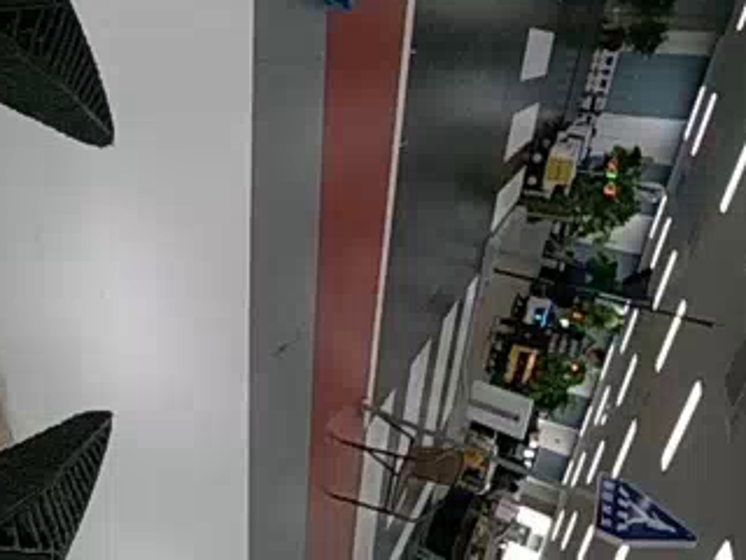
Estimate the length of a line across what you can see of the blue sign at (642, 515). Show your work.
Physical span ≈ 44.5 cm
Edge pixels: (598, 508), (681, 522)
Span in pixels = sqrt((681 - 598)^2 + (522 - 508)^2) = 84 px
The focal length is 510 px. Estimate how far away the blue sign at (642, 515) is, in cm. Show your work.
Distance from the camera = focal length * physical span / span in pixels = 510 * 44.5 / 84 = 270.2 cm
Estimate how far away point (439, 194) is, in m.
4.18
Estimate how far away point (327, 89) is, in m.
2.16
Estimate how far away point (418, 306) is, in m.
4.50
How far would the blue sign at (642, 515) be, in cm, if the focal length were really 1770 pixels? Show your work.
Distance from the camera = focal length * physical span / span in pixels = 1770 * 44.5 / 84 = 937.7 cm
